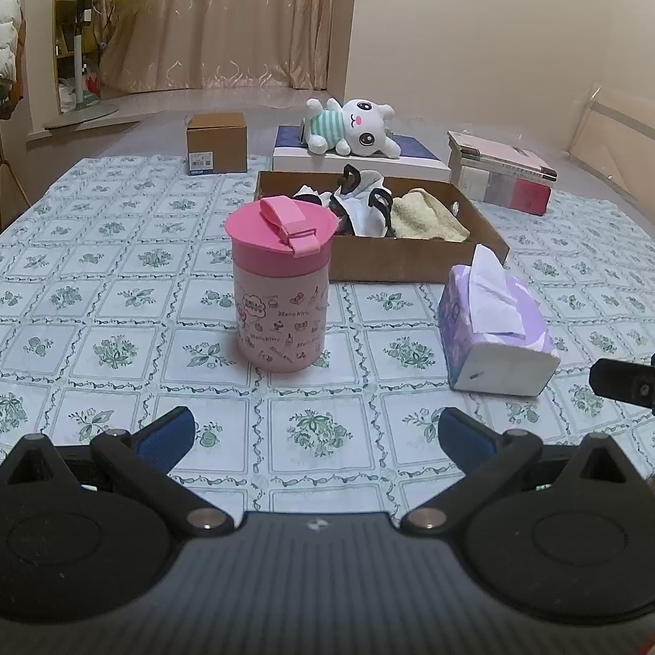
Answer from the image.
Which is the more faraway one, the shallow cardboard box at pixel (427, 262) or the small brown carton at pixel (216, 136)?
The small brown carton.
depth from camera for the yellow towel at pixel (427, 222)
Roughly 0.476 m.
the pink lidded cup at pixel (282, 287) how wide
Roughly 0.080 m.
Of the pink lidded cup at pixel (282, 287) and the white plush bunny at pixel (351, 126), which is a longer way from the camera?
The white plush bunny.
Please tell me the depth of the purple tissue pack at pixel (493, 323) as seen from the camera.
Roughly 0.318 m.
